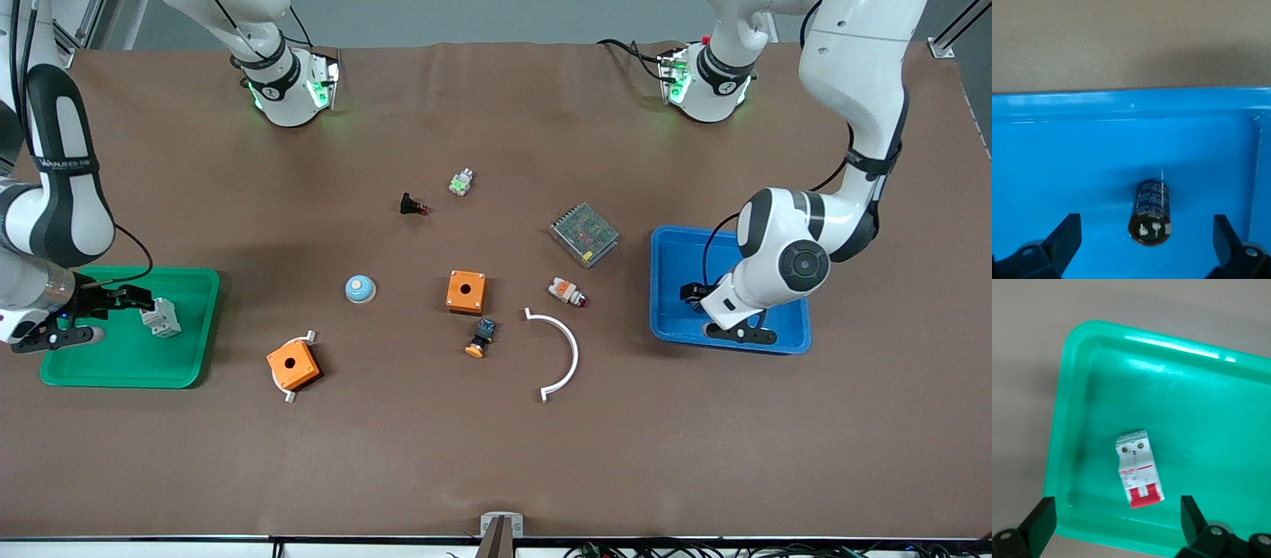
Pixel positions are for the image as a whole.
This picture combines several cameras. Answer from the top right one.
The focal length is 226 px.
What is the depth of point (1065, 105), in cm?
14.7
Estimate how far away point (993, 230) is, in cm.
21.1
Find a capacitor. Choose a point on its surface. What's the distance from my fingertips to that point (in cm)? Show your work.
Where the fingertips would meet: at (1146, 227), depth ~ 16.4 cm
Capacitor: at (1151, 205), depth ~ 15.8 cm
Forward = object depth - fingertip depth = 15.8 - 16.4 = -0.6 cm
Right of the fingertips ~ 0.4 cm
Down from the fingertips ~ -1.8 cm
Total distance = sqrt(forward**2 + right**2 + down**2) = sqrt((-0.6)**2 + 0.4**2 + (-1.8)**2) = 1.9 cm
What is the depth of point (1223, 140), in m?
0.184
